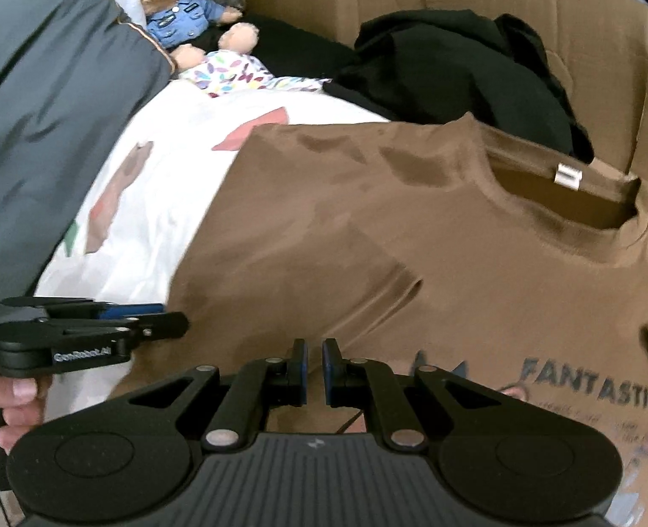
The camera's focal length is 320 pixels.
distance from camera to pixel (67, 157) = 292 mm
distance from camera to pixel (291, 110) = 301 mm
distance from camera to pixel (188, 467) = 45 mm
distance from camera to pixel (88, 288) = 295 mm
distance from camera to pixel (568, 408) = 126 mm
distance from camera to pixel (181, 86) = 365 mm
